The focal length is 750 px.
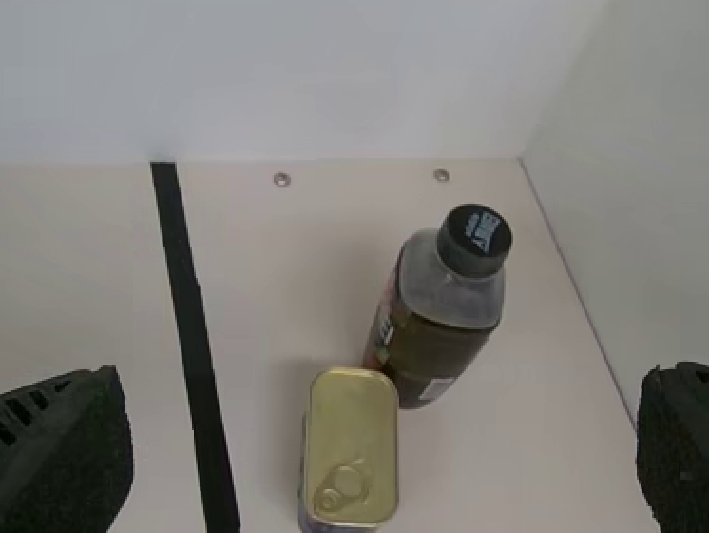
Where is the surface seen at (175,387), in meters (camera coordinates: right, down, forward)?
(-0.115, 0.079, 0.495)

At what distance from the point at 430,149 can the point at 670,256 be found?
235 millimetres

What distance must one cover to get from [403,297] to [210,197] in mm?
228

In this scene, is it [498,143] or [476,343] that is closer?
[476,343]

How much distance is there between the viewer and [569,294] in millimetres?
615

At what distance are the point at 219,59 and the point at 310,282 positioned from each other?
6.54 inches

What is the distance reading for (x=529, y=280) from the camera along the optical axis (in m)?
0.614

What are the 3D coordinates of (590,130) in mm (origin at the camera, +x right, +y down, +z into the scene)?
(189, -109, 595)

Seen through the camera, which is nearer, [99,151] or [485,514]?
[485,514]

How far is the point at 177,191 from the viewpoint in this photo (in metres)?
0.591

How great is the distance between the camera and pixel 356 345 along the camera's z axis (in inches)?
21.33

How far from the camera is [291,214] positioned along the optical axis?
1.971 ft

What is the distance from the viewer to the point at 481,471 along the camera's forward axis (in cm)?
50.1

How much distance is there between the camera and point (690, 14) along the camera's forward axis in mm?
482

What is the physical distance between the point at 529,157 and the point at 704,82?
219 millimetres

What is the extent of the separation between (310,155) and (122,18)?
7.32 inches

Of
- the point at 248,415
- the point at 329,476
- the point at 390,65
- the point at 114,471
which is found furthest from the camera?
the point at 390,65

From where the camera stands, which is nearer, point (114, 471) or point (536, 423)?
point (114, 471)

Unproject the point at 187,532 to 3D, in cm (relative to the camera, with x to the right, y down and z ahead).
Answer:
(-9.9, 15.7, 44.1)

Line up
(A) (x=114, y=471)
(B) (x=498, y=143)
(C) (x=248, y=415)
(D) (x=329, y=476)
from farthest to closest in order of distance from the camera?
(B) (x=498, y=143)
(C) (x=248, y=415)
(D) (x=329, y=476)
(A) (x=114, y=471)

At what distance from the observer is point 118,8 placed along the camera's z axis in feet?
1.612

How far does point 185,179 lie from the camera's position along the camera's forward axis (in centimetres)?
59.9

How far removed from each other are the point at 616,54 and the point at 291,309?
30.7 cm
